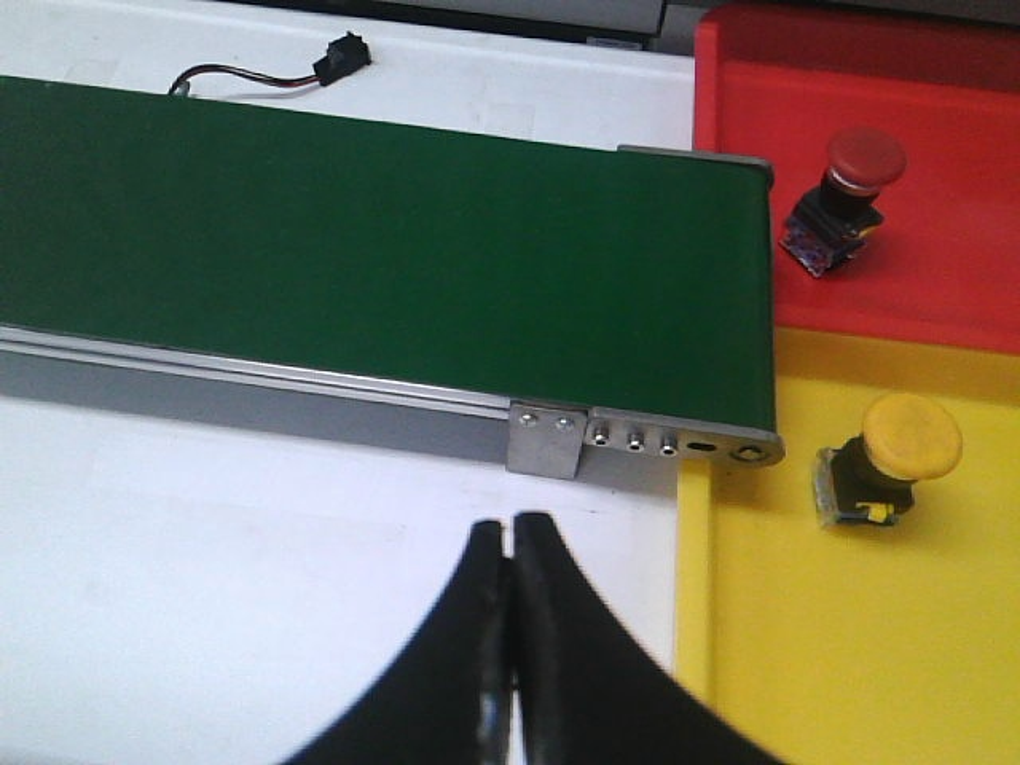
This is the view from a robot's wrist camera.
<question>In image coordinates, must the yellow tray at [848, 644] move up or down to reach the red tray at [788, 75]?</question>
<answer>up</answer>
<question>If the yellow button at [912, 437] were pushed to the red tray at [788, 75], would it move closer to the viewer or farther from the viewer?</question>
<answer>farther</answer>
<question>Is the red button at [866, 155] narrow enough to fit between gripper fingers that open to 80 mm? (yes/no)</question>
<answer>yes</answer>
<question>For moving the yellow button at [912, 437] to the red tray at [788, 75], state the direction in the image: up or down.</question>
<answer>up</answer>
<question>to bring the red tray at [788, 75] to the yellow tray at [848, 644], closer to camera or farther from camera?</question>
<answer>closer</answer>
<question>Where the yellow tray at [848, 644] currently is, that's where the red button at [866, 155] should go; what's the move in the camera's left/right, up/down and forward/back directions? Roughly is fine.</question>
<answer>left: 30 mm, down: 224 mm, back: 49 mm</answer>
